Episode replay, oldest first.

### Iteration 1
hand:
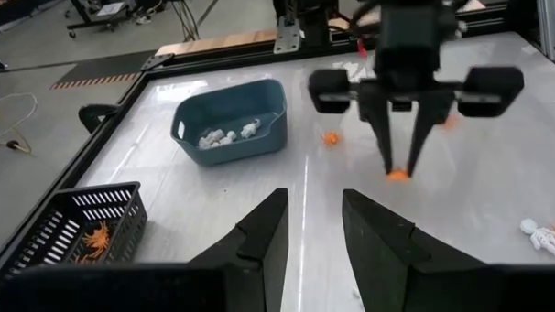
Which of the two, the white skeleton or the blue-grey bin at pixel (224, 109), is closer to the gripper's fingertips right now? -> the white skeleton
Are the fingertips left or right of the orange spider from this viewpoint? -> right

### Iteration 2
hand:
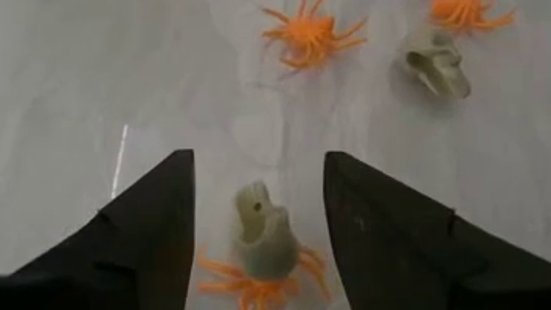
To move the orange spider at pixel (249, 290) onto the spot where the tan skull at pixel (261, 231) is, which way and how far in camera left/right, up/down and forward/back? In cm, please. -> 0.3 centimeters right; 1.4 centimeters up; 0.3 centimeters forward
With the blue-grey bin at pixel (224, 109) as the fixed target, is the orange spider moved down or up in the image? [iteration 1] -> up
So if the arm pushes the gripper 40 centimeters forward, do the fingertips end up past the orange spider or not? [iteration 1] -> yep
